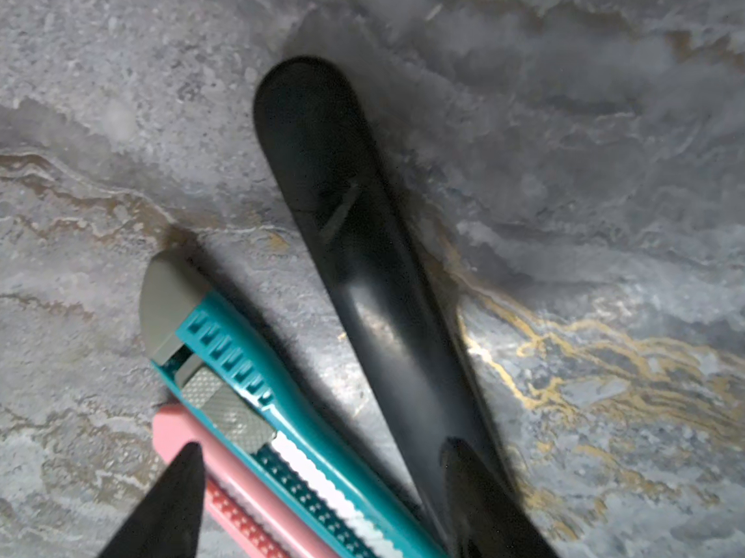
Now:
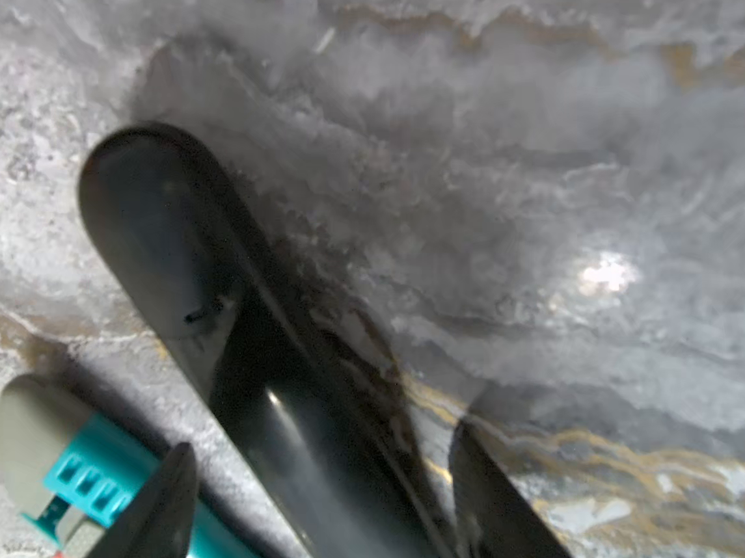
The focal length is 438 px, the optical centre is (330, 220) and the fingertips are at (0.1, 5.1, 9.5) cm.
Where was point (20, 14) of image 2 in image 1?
out of view
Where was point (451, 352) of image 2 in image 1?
[500, 252]
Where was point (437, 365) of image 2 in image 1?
[488, 262]
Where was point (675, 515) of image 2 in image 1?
[660, 393]
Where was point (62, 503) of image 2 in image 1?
[186, 351]
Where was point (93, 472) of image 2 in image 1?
[214, 328]
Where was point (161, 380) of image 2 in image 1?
[268, 266]
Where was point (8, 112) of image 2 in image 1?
[188, 49]
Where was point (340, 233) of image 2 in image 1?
[427, 154]
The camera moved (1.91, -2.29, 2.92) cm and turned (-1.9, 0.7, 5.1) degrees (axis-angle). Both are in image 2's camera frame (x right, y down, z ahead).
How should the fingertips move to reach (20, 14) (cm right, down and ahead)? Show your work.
In image 1: out of view, so can't triangulate
Depth ~ 7.7 cm
Right of the camera ~ -5.5 cm
Down from the camera ~ -3.4 cm
Offset = (right, down, depth) - fingertips = (-5.5, -3.4, 7.7) - (0.1, 5.1, 9.5) = (-5.6, -8.5, -1.8) cm
Between the fingers? no
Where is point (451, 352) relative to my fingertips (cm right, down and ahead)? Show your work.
In image 1: (500, 252)
Lens distortion: small
Without the rotation = (500, 252) rotated by (1.9, -0.7, -5.1) degrees = (495, 222)
Disparity in y = 222 - 352 = -130 px
Pixels from centre = 222 - 220 = 2 px
Depth = (focal length * move down - pixels from centre * move ahead) / disparity = (438 * (-2.29) - 2 * 2.92) / (-130) = (-1003.02 - 5.84) / (-130) = -1008.86 / (-130) = 7.8 cm
Right of the camera ~ 2.2 cm
Down from the camera ~ 2.2 cm
Offset = (right, down, depth) - fingertips = (2.2, 2.2, 7.8) - (0.1, 5.1, 9.5) = (2.1, -2.9, -1.7) cm
Between the fingers? no
